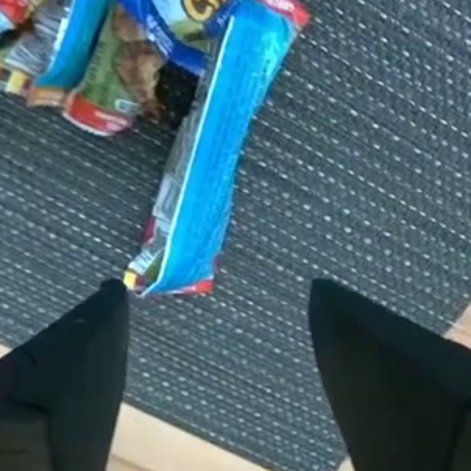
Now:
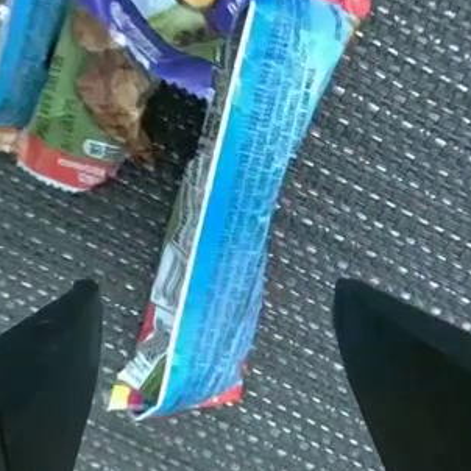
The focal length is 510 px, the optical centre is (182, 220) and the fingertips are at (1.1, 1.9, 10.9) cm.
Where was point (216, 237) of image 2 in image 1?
[200, 173]
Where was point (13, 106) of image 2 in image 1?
[66, 74]
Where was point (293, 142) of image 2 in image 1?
[254, 108]
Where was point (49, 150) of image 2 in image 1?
[88, 105]
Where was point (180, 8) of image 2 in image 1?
[189, 20]
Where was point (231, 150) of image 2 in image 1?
[214, 112]
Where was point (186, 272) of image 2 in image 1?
[178, 198]
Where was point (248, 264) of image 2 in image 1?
[223, 187]
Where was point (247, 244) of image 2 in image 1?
[222, 173]
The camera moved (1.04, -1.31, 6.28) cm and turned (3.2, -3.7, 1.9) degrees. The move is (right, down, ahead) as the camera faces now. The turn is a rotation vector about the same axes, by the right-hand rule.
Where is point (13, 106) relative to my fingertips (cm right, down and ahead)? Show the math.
Match in image 1: (66, 74)
Lens distortion: small
Corrected for the turn = (66, 74) rotated by (-3.2, 3.7, -1.9) degrees = (97, 109)
Parallax in x = 97 − 13 = 84 px
Pixels from centre = 97 − 182 = -85 px
Depth = (focal length × move right − pixels from centre × move ahead) ÷ parallax = (510 × 1.04 − (-85) × 6.28) ÷ 84 = (530.4 − (-533.8)) ÷ 84 = 1064.2 ÷ 84 = 12.7 cm
Right of the camera = (x − centre x) × depth ÷ focal length = (13 − 182) × 12.7 ÷ 510 = -4.2 cm
Down from the camera = (y − centre y) × depth ÷ focal length = (106 − 220) × 12.7 ÷ 510 = -2.8 cm
Offset = (right, down, depth) − fingertips = (-4.2, -2.8, 12.7) − (1.1, 1.9, 10.9) = (-5.3, -4.7, 1.8) cm
Between the fingers? no
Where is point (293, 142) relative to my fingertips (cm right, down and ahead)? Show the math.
Match in image 1: (254, 108)
Lens distortion: small
Corrected for the turn = (254, 108) rotated by (-3.2, 3.7, -1.9) degrees = (284, 134)
Parallax in x = 284 − 293 = -9 px, too small to triangulate
Depth ≈ 10.8 cm
Right of the camera = (x − centre x) × depth ÷ focal length = (293 − 182) × 10.8 ÷ 510 = 2.4 cm
Down from the camera = (y − centre y) × depth ÷ focal length = (142 − 220) × 10.8 ÷ 510 = -1.7 cm
Offset = (right, down, depth) − fingertips = (2.4, -1.7, 10.8) − (1.1, 1.9, 10.9) = (1.3, -3.6, -0.1) cm
Between the fingers? no
